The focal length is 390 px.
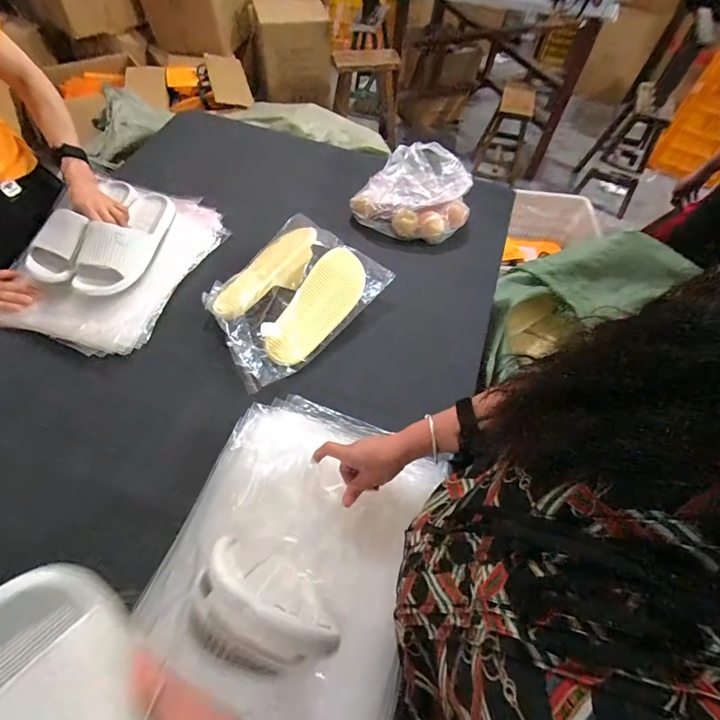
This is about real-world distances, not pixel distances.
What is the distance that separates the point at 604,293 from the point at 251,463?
1141mm

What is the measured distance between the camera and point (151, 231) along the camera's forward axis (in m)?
0.82

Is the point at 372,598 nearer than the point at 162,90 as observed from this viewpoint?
Yes

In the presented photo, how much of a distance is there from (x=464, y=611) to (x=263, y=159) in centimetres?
131.9

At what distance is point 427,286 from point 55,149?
82.1 centimetres

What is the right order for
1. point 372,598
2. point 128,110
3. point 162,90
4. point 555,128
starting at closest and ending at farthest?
point 372,598 < point 128,110 < point 162,90 < point 555,128

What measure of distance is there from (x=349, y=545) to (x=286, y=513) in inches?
3.84

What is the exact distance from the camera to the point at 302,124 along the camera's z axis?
141.5 centimetres

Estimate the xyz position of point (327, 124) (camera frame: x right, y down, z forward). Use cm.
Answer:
(-11.8, -85.7, 139.1)

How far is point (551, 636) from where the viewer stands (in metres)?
0.21

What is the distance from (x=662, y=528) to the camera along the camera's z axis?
195mm

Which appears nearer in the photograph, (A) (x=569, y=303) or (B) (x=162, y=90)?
(A) (x=569, y=303)

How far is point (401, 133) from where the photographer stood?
239.5cm

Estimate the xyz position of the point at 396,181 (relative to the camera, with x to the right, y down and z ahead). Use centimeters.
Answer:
(8.2, -39.9, 85.5)

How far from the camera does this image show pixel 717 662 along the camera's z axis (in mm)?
161

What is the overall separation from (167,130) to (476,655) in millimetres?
1494

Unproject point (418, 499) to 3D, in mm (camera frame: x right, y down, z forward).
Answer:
(85, 206, 578)

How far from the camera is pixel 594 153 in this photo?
2.10 meters

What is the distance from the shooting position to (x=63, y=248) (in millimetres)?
736

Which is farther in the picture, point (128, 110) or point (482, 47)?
point (482, 47)

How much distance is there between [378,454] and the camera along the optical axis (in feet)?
1.68

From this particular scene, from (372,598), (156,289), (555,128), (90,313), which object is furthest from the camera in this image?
(555,128)

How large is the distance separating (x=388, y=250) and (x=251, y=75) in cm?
219.5
